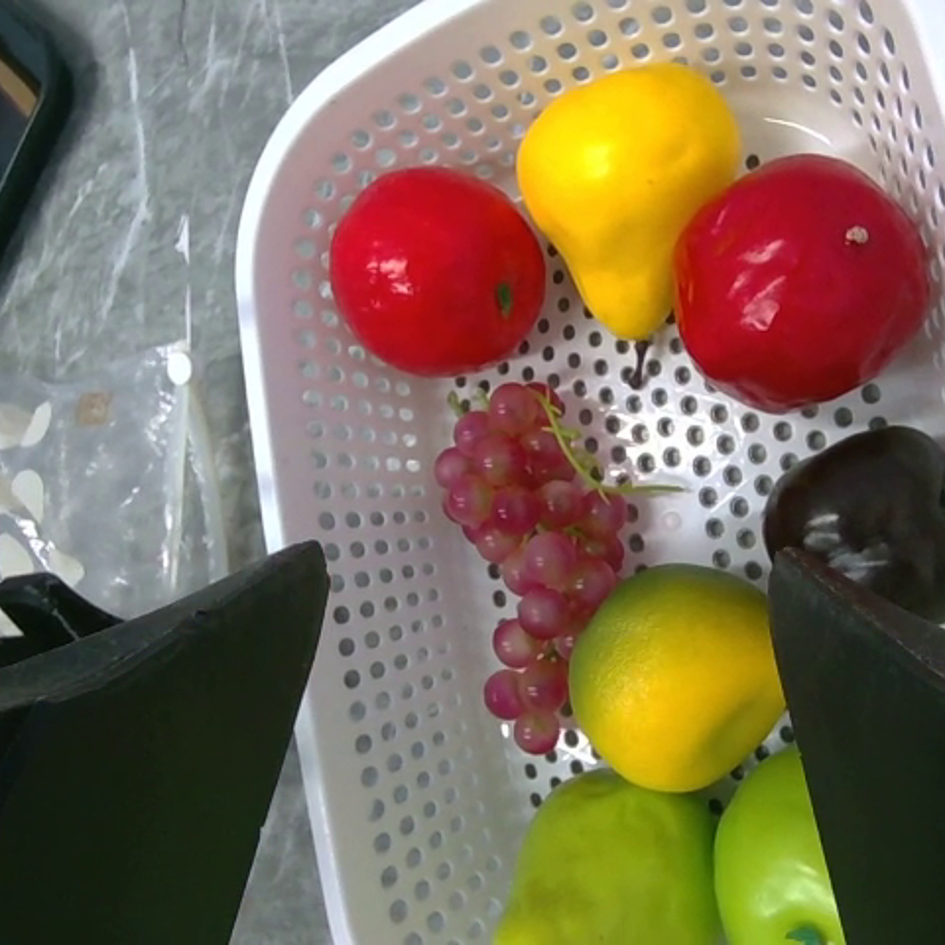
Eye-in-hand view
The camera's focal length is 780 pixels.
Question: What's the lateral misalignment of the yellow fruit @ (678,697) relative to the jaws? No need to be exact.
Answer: 0.04 metres right

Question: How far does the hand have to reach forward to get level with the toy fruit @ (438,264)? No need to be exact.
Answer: 0.14 metres

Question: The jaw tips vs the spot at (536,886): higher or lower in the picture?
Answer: higher

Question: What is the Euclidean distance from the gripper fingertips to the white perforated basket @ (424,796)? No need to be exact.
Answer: 0.18 metres

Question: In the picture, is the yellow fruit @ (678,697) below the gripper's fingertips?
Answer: yes

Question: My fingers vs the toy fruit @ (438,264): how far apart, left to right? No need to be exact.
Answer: 0.04 metres left

